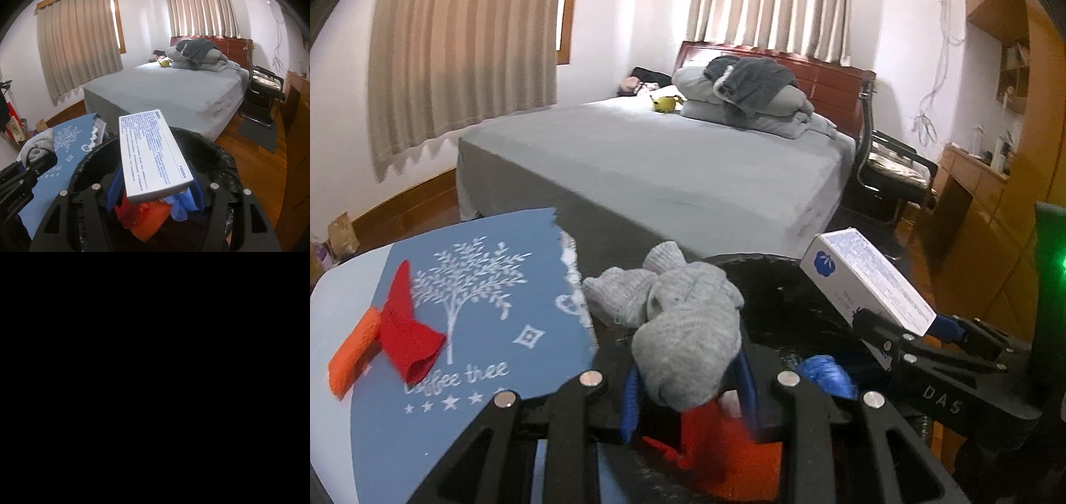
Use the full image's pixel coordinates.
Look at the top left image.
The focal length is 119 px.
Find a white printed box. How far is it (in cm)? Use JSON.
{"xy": [151, 155], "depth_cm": 10.3}
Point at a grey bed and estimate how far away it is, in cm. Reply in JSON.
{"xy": [174, 89], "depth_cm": 68.2}
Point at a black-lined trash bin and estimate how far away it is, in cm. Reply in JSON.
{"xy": [219, 147], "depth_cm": 21.6}
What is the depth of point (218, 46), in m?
1.474
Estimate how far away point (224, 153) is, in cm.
20.0
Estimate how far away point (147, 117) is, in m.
0.138
